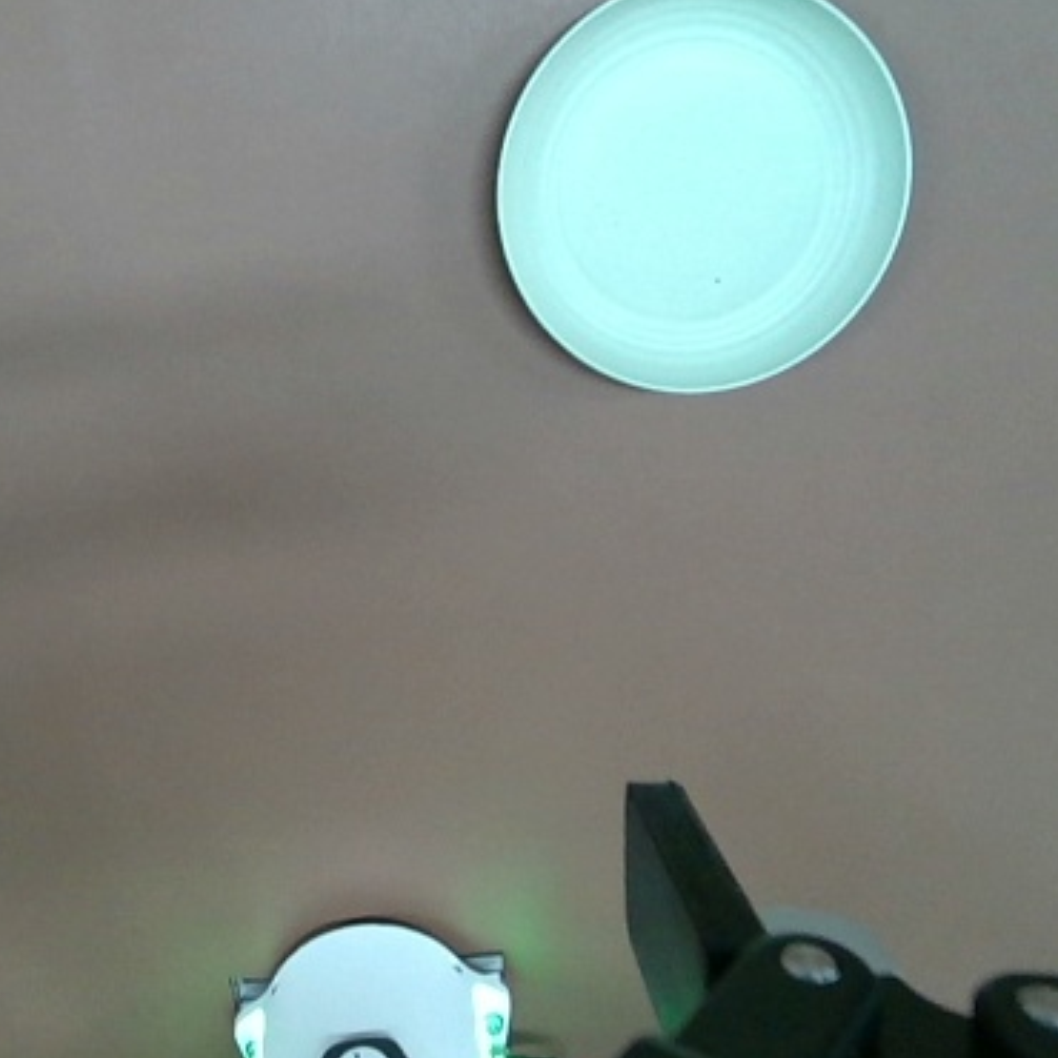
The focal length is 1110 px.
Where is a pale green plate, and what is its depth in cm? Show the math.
Location: (704, 161)
Edge pixels: (498, 180), (907, 180)
Size in pixels = 907 − 498 = 409 px
Real size ≈ 22.1 cm
Depth = focal length × real size ÷ size in pixels = 1110 × 22.1 ÷ 409 = 60.0 cm
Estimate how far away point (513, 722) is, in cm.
70.1
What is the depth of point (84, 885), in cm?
73.2
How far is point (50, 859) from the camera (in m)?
0.726
